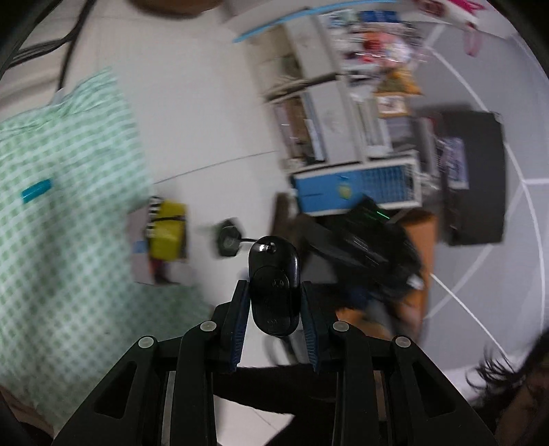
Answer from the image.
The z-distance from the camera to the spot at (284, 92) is 35.0 inches.
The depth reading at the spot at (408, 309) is 6.6 inches.
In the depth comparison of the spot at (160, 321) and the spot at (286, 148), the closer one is the spot at (160, 321).
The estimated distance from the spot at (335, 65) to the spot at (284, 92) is 11.5 inches.
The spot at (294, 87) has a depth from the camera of 33.7 inches.
